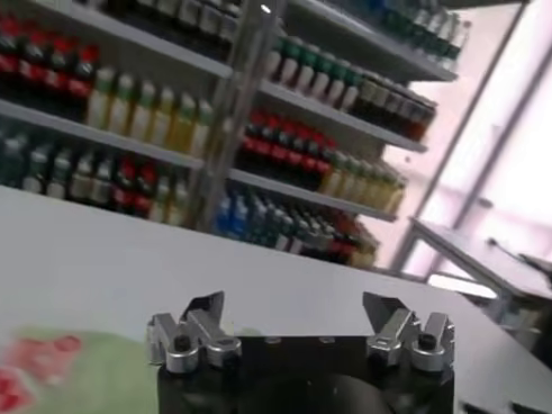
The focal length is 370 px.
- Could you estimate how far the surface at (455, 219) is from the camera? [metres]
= 2.564
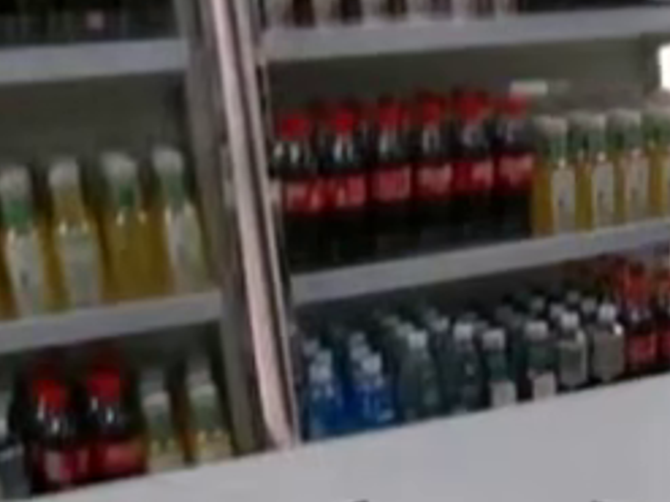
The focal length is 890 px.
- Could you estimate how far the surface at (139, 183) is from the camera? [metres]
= 1.315
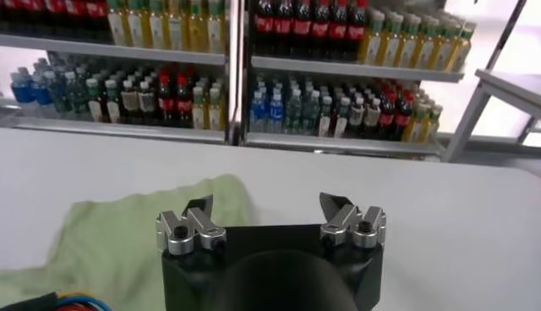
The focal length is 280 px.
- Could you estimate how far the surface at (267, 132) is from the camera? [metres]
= 1.204
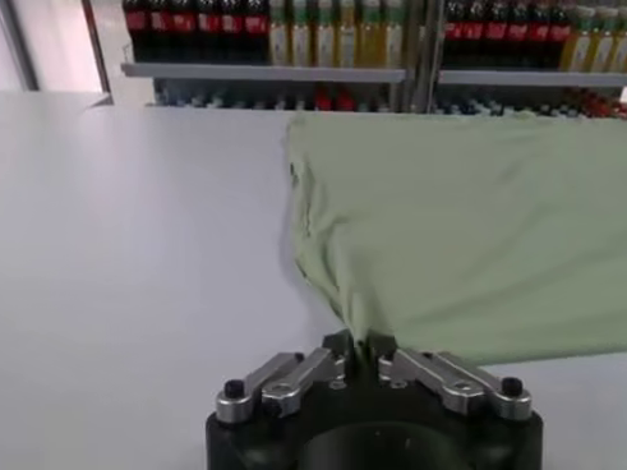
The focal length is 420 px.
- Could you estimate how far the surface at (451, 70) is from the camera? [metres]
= 1.293
